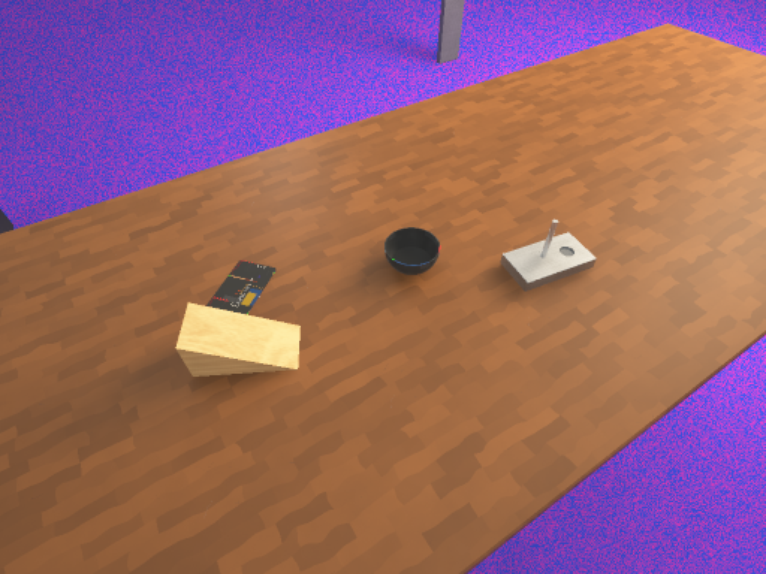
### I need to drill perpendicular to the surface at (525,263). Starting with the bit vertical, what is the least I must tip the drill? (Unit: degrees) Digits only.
0

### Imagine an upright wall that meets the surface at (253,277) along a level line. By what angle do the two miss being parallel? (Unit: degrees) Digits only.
90

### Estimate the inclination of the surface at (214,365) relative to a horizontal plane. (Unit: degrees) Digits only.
90

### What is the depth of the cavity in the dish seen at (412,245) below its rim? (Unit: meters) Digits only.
0.025

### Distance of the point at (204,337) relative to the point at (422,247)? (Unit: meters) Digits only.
0.294

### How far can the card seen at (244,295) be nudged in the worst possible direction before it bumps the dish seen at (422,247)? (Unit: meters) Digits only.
0.142

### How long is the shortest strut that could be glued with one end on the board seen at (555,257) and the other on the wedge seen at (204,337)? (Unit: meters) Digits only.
0.269

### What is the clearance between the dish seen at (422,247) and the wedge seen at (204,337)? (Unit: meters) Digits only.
0.136

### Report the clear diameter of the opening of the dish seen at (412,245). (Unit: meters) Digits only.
0.068

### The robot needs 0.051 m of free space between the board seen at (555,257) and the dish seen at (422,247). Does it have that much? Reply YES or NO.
YES

